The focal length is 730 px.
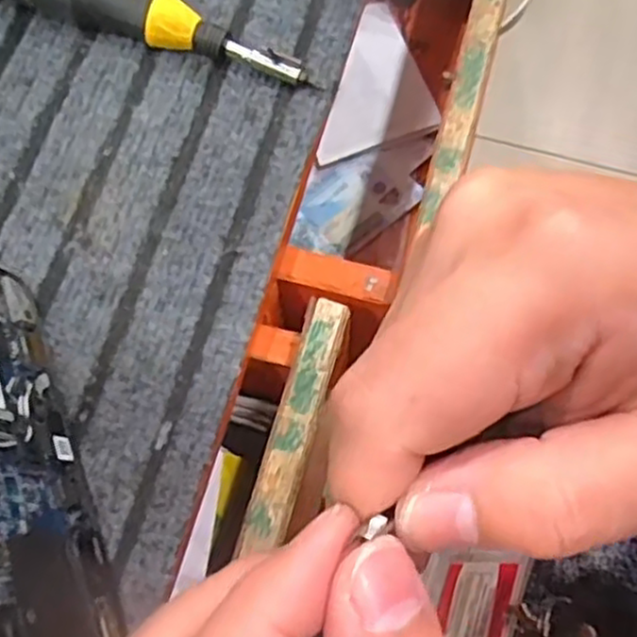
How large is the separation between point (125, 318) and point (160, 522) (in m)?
0.089

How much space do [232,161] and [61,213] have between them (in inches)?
3.24

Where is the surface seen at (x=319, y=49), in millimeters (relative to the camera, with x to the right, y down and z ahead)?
(1, -137, 377)

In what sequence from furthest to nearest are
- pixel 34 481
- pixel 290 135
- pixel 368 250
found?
pixel 368 250
pixel 290 135
pixel 34 481

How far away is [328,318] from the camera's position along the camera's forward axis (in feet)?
1.082

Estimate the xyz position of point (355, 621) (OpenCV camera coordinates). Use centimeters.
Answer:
(0.7, 5.3, 12.8)

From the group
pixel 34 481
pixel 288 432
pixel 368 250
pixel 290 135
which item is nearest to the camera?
pixel 34 481

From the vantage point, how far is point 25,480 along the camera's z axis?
0.881 feet

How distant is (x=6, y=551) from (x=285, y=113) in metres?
0.230

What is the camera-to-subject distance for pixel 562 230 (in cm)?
13.6

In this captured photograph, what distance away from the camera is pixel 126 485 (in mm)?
300

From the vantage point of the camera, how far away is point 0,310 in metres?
0.303

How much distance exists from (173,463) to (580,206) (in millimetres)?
212

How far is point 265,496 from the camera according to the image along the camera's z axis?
11.80 inches

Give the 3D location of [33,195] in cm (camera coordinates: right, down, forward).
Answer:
(-13.2, -5.7, 34.9)

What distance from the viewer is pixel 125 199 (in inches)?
13.64

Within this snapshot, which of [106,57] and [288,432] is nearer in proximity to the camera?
[288,432]

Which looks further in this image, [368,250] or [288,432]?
[368,250]

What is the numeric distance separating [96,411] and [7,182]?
123 mm

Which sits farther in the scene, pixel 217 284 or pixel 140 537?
pixel 217 284

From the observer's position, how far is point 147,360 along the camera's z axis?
32.0 centimetres

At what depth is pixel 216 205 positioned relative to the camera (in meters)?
0.345

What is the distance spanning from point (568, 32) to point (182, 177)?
1.278m
